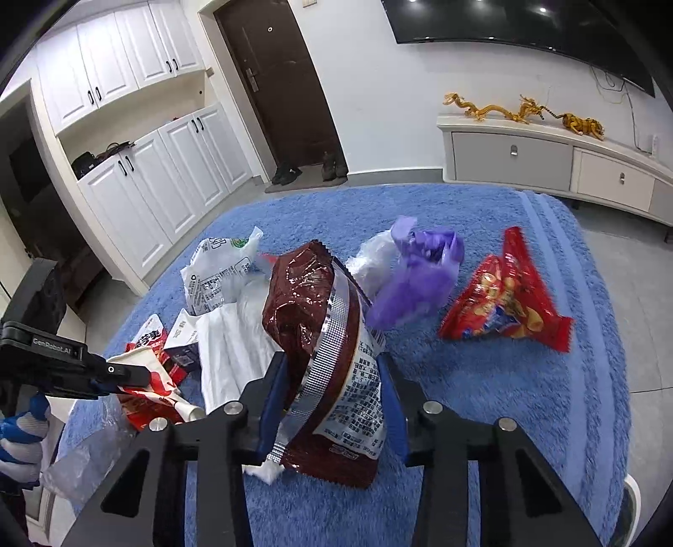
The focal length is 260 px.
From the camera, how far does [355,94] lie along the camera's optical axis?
42.81 inches

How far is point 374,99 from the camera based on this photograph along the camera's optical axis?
3.540ft

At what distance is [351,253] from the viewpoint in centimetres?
26.0

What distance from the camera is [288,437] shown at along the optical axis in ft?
0.331

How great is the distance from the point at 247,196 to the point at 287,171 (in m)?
0.429

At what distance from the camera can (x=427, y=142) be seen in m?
1.156

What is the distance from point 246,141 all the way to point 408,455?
250.2cm

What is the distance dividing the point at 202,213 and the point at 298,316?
2084 millimetres

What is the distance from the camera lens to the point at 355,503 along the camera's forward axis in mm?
107

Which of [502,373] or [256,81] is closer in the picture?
[502,373]

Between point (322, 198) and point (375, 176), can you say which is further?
point (375, 176)

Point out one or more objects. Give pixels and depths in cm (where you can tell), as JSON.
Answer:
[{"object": "blue rug", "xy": [505, 379], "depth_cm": 12.8}, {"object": "purple plastic bag", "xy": [417, 278]}, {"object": "red snack packet", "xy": [505, 299], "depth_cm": 12.1}, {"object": "dark brown foil bag", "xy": [320, 320], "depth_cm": 11.8}]

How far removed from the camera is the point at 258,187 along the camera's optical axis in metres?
2.222

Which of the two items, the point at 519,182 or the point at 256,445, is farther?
the point at 519,182

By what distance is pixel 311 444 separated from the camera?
0.103 meters

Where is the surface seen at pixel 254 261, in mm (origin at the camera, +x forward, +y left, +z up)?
(284, 89, 35)

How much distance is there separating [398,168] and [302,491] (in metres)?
1.542

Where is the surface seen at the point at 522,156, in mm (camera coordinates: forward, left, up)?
(751, -791, 569)
